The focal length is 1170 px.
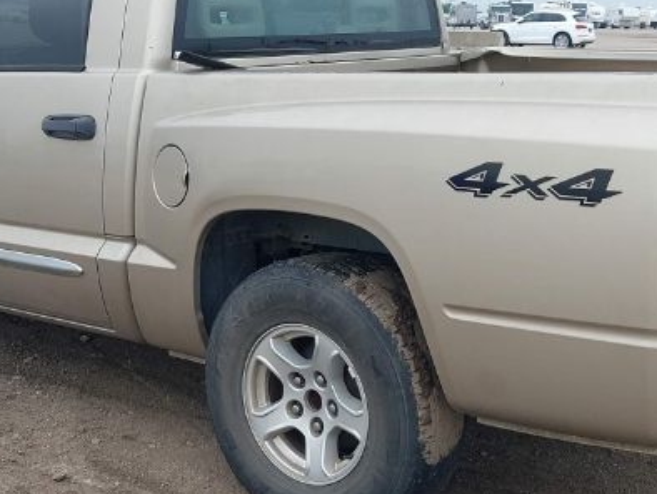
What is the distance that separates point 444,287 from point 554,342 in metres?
0.34

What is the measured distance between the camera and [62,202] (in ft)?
13.4

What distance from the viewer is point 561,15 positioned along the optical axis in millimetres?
44491

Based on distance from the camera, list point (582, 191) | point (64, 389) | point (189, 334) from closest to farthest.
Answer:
point (582, 191) < point (189, 334) < point (64, 389)

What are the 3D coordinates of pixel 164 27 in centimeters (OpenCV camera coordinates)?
(-55, -73, 393)

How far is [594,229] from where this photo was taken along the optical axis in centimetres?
281

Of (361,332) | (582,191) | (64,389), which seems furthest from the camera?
(64,389)

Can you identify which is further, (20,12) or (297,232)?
(20,12)

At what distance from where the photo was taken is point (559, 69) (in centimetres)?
507

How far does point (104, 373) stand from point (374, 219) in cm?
231

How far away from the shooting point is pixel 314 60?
14.0 feet

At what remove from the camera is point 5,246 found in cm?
431

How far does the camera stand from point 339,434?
3644mm

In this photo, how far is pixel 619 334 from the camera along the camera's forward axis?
2.83m

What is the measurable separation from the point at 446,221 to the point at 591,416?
0.63 m

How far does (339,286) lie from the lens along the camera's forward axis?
3398 millimetres

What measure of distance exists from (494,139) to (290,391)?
1108mm

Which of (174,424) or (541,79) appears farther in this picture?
(174,424)

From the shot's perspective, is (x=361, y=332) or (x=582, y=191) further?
(x=361, y=332)

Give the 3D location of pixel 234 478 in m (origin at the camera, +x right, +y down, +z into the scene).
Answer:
(-0.33, 0.81, 4.08)

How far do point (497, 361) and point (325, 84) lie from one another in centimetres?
97

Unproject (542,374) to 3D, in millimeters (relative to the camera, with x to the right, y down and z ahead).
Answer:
(555, 331, 3012)

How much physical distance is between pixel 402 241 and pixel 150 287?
1.09 m
